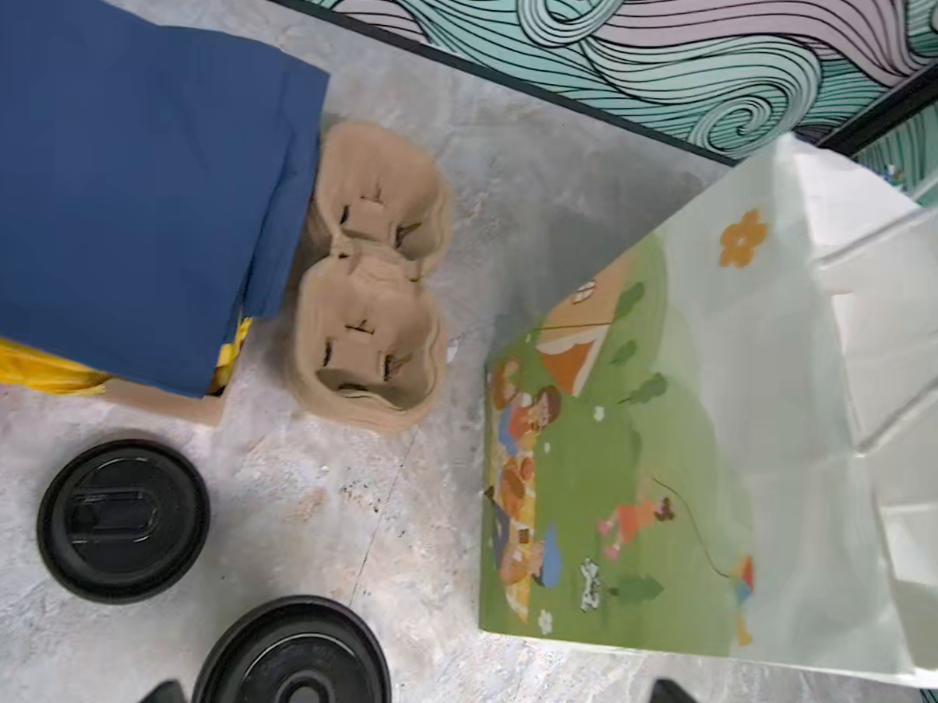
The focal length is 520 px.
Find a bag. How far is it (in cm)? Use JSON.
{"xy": [749, 441], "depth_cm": 22.9}
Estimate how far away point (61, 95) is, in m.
0.31
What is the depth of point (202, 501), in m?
0.33
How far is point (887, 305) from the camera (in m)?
0.26
